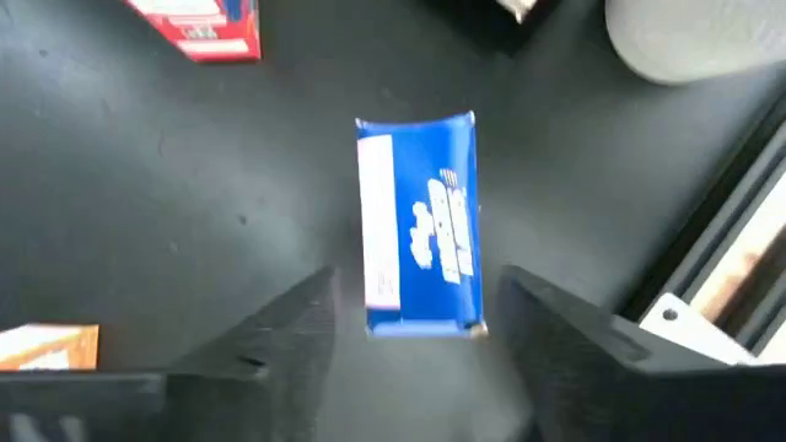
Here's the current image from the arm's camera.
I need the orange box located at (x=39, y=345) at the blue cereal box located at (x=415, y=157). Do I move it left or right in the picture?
Right
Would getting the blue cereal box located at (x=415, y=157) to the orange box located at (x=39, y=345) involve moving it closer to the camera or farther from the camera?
Farther
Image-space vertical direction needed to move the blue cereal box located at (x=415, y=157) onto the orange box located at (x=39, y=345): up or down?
Down
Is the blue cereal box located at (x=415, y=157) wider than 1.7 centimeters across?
Yep
